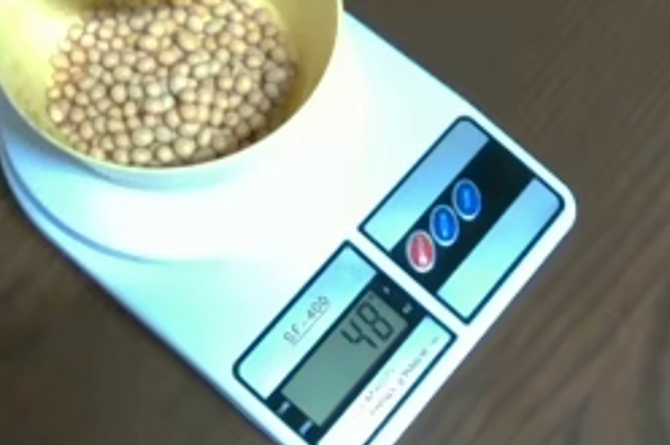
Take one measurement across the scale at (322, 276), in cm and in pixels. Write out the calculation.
True size ≈ 15.0 cm
Edge pixels: (147, 326), (386, 44)
Apparent size = √((386 − 147)² + (326 − 44)²) = 370 px
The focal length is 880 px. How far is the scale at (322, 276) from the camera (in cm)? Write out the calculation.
Depth = focal length × true size ÷ apparent size = 880 × 15.0 ÷ 370 = 35.7 cm
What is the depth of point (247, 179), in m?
0.31
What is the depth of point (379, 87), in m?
0.35
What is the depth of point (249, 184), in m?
0.32
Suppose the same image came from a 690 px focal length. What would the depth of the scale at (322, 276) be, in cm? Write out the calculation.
Depth = focal length × true size ÷ apparent size = 690 × 15.0 ÷ 370 = 28.0 cm
